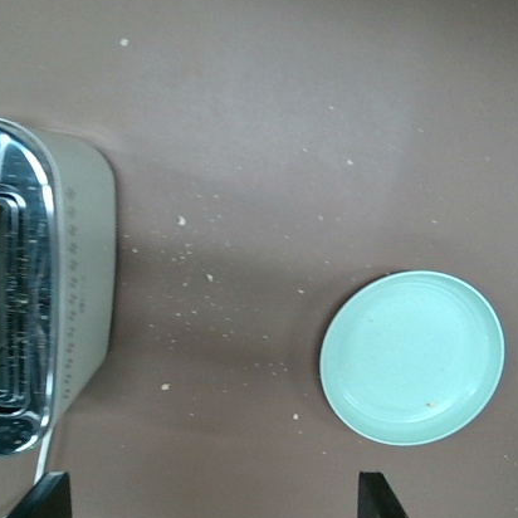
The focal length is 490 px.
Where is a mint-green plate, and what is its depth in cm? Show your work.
Position in the image: (414, 348)
Edge pixels: (321, 358), (503, 358)
Span in the image = 503 - 321 = 182 px
True span ≈ 19.7 cm
Depth = focal length × true span / span in the image = 490 × 19.7 / 182 = 53.0 cm
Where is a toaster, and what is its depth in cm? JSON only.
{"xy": [14, 204], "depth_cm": 31.8}
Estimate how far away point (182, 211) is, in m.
0.50
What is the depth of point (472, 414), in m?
0.54
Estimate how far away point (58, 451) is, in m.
0.56
